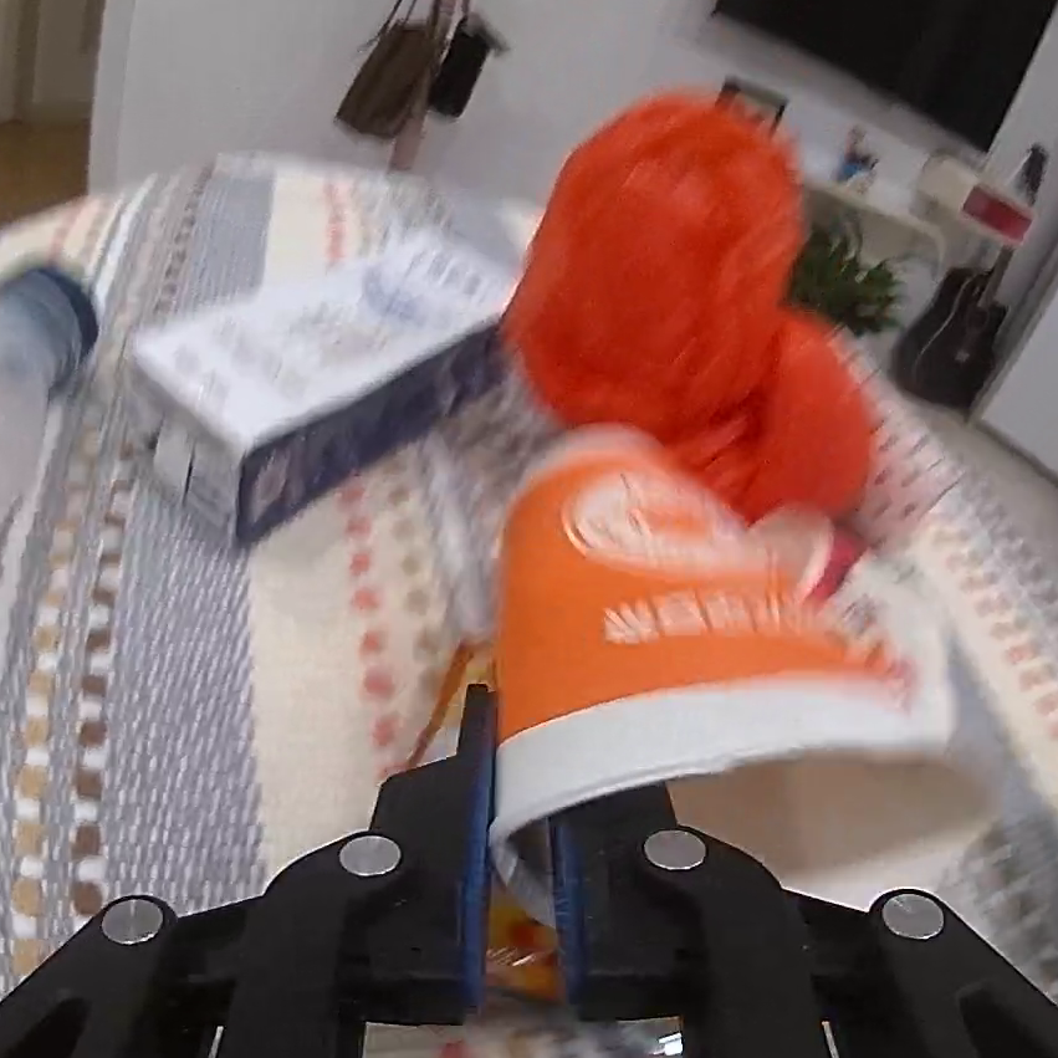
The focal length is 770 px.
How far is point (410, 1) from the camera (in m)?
1.23
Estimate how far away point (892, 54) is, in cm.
157.1
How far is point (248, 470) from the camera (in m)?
0.17
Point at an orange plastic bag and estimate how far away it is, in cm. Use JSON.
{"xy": [647, 318], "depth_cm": 20.2}
